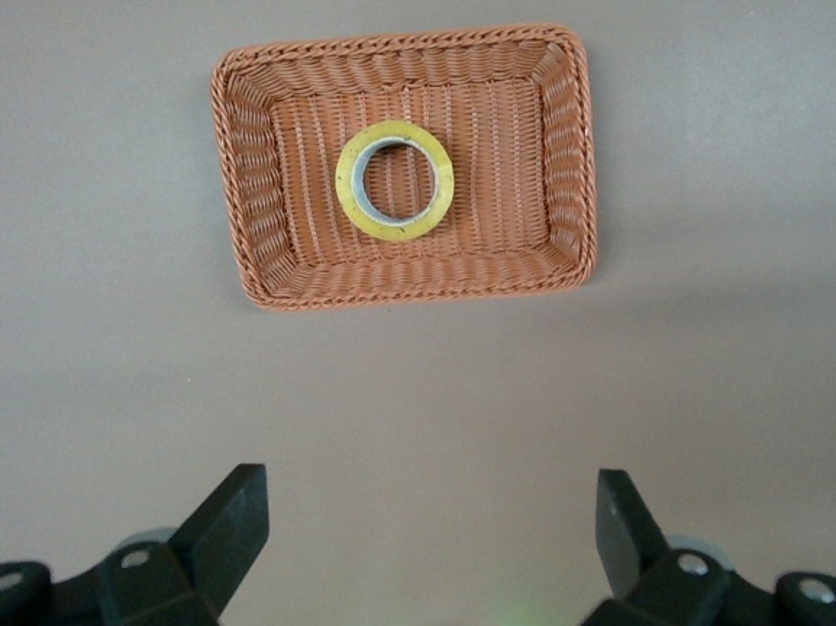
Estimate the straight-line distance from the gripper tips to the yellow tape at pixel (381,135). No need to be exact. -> 42 cm
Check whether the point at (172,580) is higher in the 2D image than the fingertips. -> no
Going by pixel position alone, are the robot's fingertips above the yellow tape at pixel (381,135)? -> no
